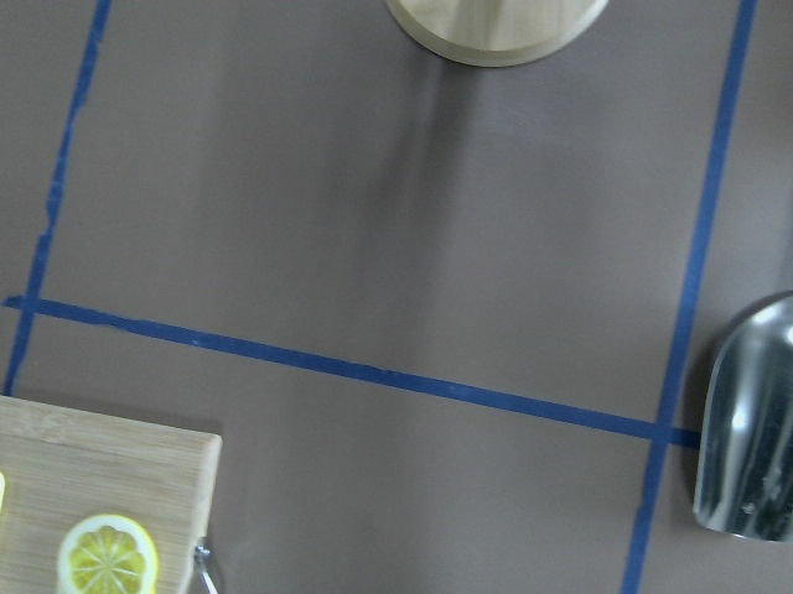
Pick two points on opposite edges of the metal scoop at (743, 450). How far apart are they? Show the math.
True size ≈ 12.7 cm
Edges: (743, 314), (743, 536)
Size in pixels = 536 − 314 = 222 px
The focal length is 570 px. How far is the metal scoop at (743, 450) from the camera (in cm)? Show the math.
Distance from the camera = focal length × true size / size in pixels = 570 × 12.7 / 222 = 32.6 cm
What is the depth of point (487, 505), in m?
0.345
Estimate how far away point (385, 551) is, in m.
0.347
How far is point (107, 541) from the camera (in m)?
0.334
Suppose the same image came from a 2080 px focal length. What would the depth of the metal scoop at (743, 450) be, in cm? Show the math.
Distance from the camera = focal length × true size / size in pixels = 2080 × 12.7 / 222 = 119.0 cm
